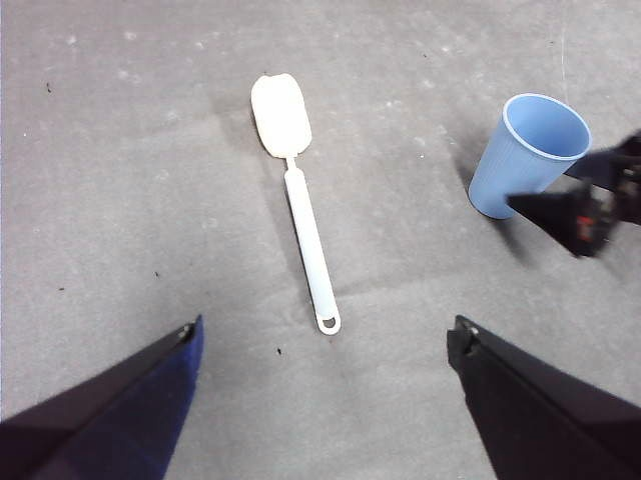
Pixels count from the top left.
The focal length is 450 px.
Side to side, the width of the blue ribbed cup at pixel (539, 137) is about 7.2 cm.
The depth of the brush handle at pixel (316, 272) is 39.5 cm.
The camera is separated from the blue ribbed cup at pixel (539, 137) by 44.2 cm.
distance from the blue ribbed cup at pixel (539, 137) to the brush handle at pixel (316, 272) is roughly 25.3 cm
